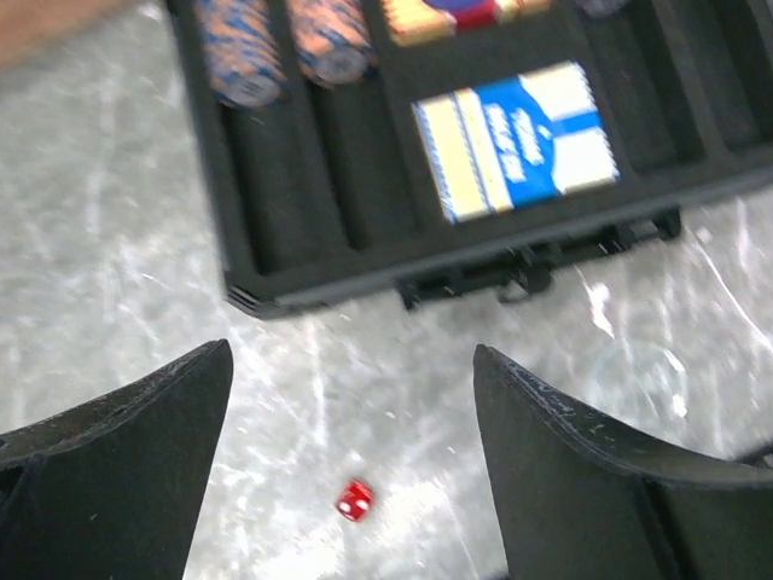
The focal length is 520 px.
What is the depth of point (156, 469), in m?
0.098
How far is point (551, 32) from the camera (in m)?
0.285
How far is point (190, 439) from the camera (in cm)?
11.6
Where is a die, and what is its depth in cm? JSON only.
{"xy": [356, 496], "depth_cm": 31.5}
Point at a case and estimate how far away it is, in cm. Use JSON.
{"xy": [336, 230], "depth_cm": 27.7}
